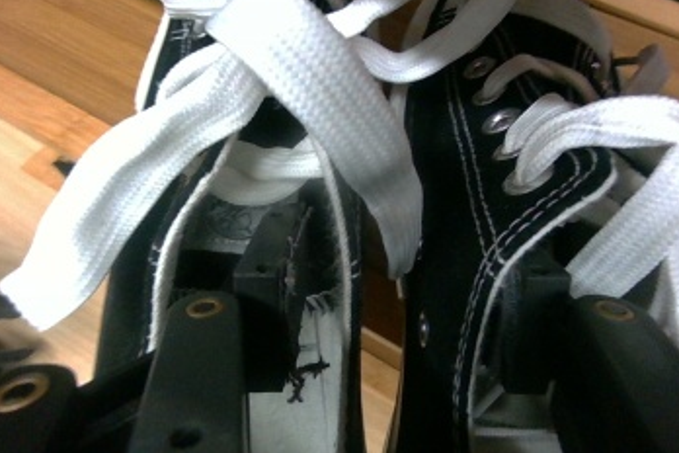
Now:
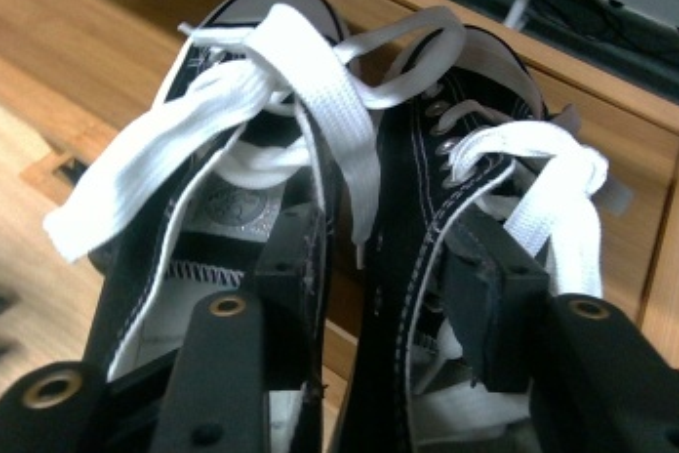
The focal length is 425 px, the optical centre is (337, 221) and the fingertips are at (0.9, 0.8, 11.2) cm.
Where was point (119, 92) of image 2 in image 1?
[104, 76]
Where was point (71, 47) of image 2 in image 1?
[44, 27]
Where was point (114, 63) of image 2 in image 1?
[94, 42]
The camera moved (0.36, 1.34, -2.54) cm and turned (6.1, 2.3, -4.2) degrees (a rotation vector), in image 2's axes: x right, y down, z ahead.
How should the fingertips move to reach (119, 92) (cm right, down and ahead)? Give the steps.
Match in image 1: (104, 76)
Lens distortion: small
With the camera's turn undone = (104, 76) rotated by (-6.1, -2.3, 4.2) degrees = (99, 105)
Parallax in x = 99 − 119 = -20 px
Pixels from centre = 99 − 337 = -238 px
Depth = (focal length × move right − pixels from centre × move ahead) / parallax = (425 × 0.36 − (-238) × (-2.54)) / (-20) = (153 − 604.52) / (-20) = -451.52 / (-20) = 22.6 cm
Right of the camera = (x − centre x) × depth / focal length = (119 − 337) × 22.6 / 425 = -11.6 cm
Down from the camera = (y − centre y) × depth / focal length = (92 − 221) × 22.6 / 425 = -6.9 cm
Offset = (right, down, depth) − fingertips = (-11.6, -6.9, 22.6) − (0.9, 0.8, 11.2) = (-12.5, -7.7, 11.4) cm
Between the fingers? no
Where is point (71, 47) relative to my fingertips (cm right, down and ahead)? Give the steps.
Match in image 1: (44, 27)
Lens distortion: small
With the camera's turn undone = (44, 27) rotated by (-6.1, -2.3, 4.2) degrees = (45, 54)
Parallax in x = 45 − 71 = -26 px
Pixels from centre = 45 − 337 = -292 px
Depth = (focal length × move right − pixels from centre × move ahead) / parallax = (425 × 0.36 − (-292) × (-2.54)) / (-26) = (153 − 741.68) / (-26) = -588.68 / (-26) = 22.6 cm
Right of the camera ≈ -14.3 cm
Down from the camera ≈ -9.4 cm
Offset = (right, down, depth) − fingertips = (-14.3, -9.4, 22.6) − (0.9, 0.8, 11.2) = (-15.2, -10.2, 11.4) cm
Between the fingers? no
